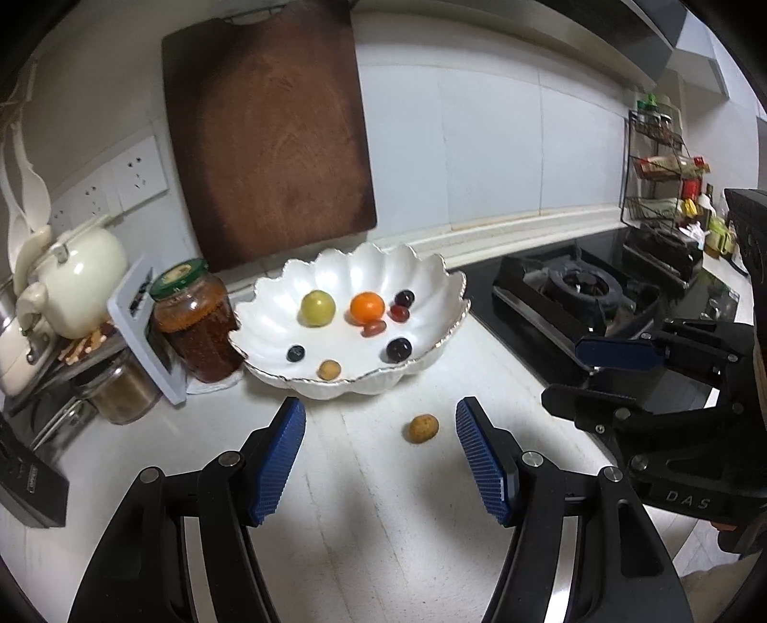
Estimate depth: the wooden board.
Options: 84 cm | 28 cm | 48 cm
28 cm
The green fruit seen at x=318, y=305 — how wide is it in reality?
Options: 2 cm | 5 cm
5 cm
For this image, determine the depth of the sauce jar.
Options: 28 cm | 19 cm
28 cm
Quick one: the small tan round fruit seen at x=424, y=427 or the green fruit seen at x=318, y=305, which is farther out from the camera?
Options: the green fruit | the small tan round fruit
the green fruit
